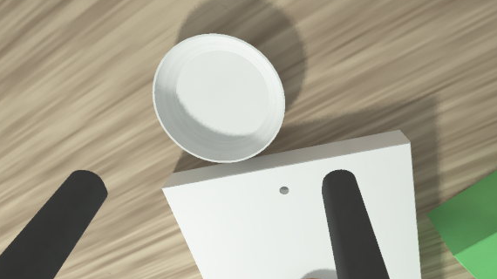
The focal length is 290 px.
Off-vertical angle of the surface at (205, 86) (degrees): 90
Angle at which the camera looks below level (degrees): 64
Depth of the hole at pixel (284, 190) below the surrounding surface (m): 0.005
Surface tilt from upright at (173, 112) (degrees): 45
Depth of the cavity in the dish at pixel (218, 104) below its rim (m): 0.011
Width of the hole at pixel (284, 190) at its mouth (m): 0.006
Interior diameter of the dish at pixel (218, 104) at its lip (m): 0.075
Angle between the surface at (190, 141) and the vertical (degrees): 39
